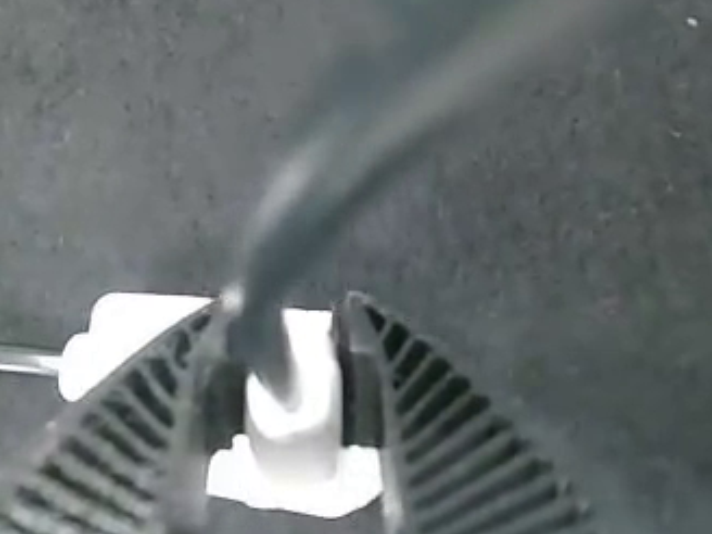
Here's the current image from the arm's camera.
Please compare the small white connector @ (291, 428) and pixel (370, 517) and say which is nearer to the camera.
the small white connector @ (291, 428)
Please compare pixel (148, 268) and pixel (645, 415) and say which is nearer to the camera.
pixel (645, 415)
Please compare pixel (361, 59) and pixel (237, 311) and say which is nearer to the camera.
pixel (237, 311)
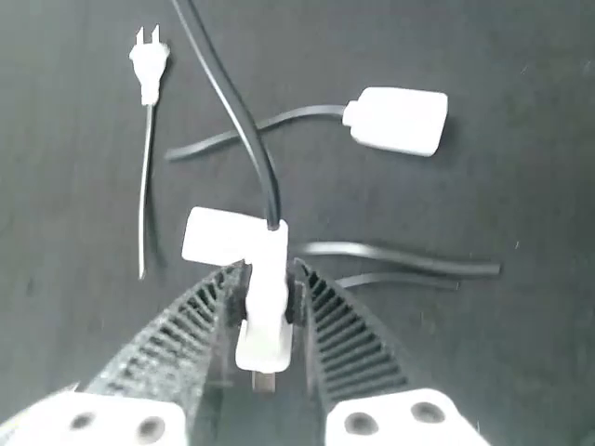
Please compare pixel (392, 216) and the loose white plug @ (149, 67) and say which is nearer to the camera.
pixel (392, 216)
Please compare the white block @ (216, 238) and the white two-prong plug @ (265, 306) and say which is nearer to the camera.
the white two-prong plug
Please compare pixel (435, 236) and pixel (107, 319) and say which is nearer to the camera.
pixel (435, 236)
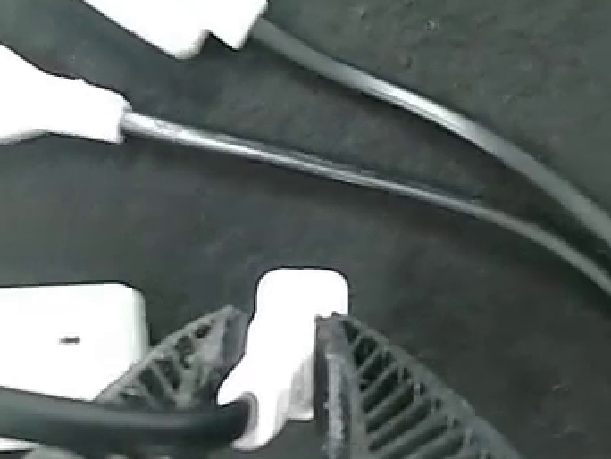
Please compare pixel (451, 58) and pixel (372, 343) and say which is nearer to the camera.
pixel (372, 343)
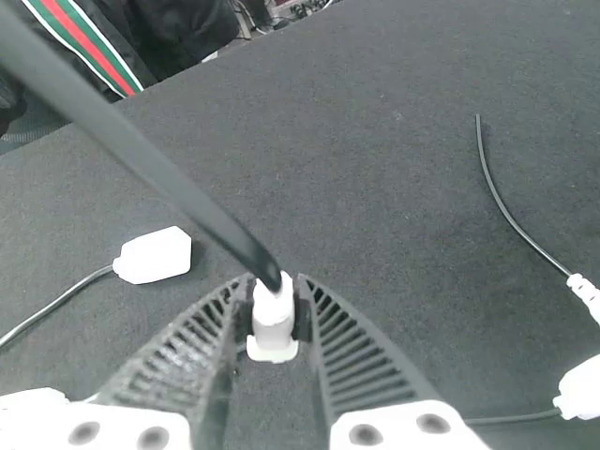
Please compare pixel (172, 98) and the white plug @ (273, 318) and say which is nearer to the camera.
the white plug @ (273, 318)
